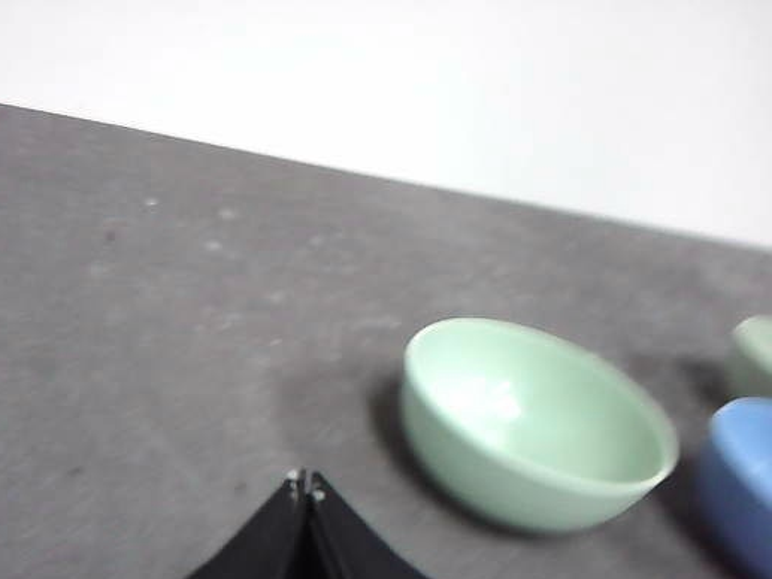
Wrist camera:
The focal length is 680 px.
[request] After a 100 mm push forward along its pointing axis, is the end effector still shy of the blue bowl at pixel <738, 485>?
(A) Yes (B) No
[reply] (A)
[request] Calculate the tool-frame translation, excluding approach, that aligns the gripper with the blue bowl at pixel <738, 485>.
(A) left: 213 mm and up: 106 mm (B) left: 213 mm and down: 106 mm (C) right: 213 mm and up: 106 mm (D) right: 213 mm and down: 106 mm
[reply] (D)
